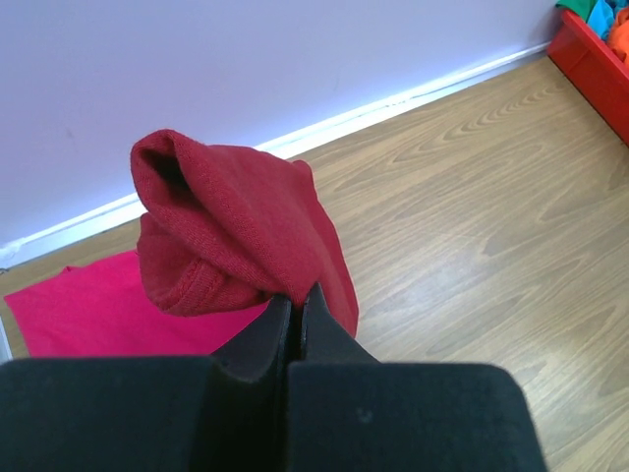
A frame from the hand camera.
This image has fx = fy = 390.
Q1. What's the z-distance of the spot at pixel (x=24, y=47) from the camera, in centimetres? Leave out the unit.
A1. 27.7

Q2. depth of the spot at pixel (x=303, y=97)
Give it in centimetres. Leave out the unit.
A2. 48.8

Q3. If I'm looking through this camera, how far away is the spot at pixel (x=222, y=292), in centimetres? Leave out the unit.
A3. 12.7

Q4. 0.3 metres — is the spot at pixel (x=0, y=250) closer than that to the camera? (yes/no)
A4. no

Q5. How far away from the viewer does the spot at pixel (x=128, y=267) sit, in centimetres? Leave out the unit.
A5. 42.5

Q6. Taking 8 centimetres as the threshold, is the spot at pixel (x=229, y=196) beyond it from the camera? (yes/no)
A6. yes

